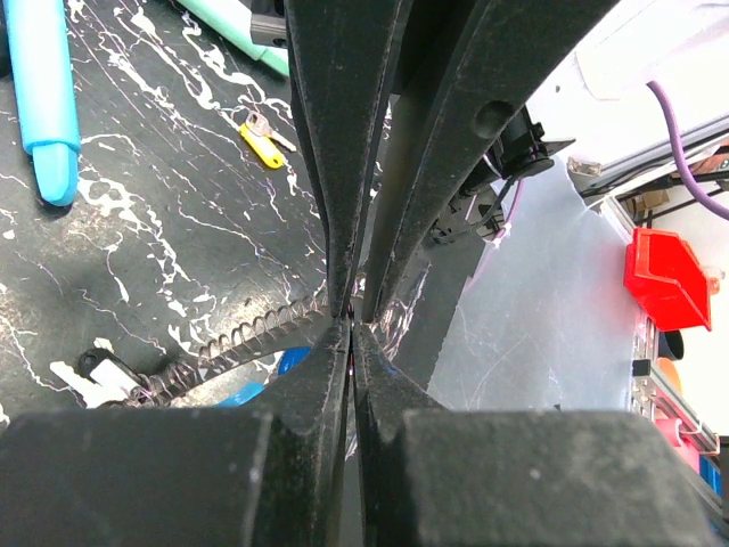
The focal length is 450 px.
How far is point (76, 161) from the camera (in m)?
0.295
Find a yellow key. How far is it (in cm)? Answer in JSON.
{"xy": [262, 145], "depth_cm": 40.1}
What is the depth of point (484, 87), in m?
0.090
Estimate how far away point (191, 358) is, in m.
0.320
